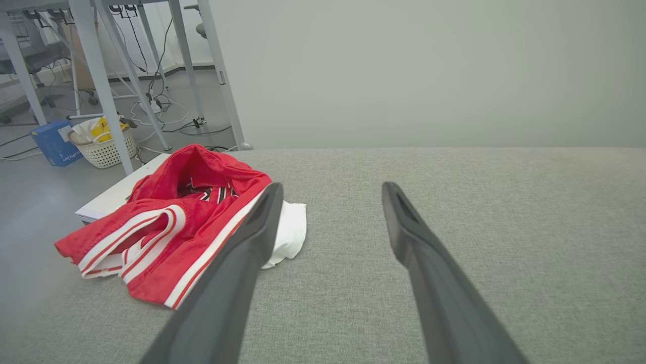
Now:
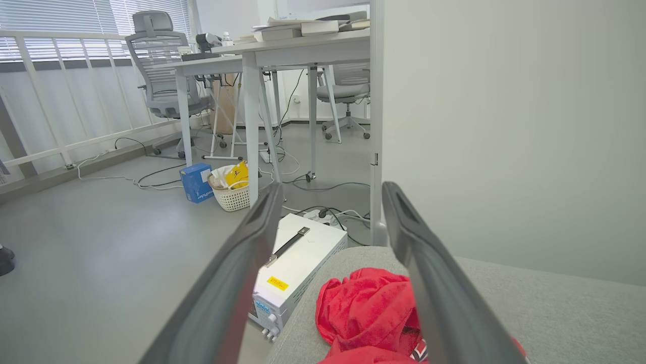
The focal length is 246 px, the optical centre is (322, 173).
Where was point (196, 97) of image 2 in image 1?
[39, 44]
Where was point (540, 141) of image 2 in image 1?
[344, 45]
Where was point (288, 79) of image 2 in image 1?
[164, 16]
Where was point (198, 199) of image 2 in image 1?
[64, 162]
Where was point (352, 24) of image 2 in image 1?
out of view
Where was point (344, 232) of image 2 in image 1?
hidden
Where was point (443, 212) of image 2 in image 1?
[289, 122]
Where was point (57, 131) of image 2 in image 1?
out of view
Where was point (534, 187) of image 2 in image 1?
[348, 89]
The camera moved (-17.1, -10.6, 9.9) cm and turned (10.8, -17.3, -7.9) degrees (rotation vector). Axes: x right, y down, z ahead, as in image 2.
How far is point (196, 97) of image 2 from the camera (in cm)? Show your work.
Same point in image 1: (39, 44)
Lens distortion: too large to triangulate
Depth ~ 220.6 cm
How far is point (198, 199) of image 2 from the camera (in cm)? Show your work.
Same point in image 1: (64, 162)
Lens distortion: too large to triangulate
Depth ~ 147.0 cm
